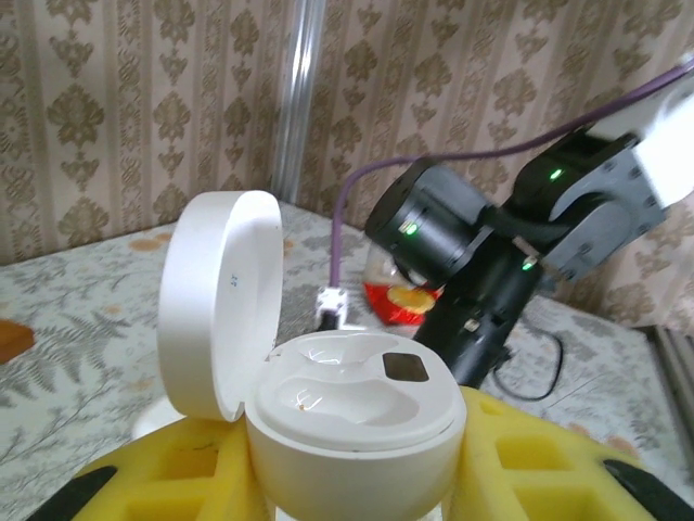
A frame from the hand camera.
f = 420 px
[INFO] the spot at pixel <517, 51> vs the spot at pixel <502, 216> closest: the spot at pixel <502, 216>
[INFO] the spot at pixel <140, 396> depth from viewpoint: 34.0 centimetres
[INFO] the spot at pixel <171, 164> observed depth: 64.9 centimetres
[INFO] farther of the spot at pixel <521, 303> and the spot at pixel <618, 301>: the spot at pixel <618, 301>
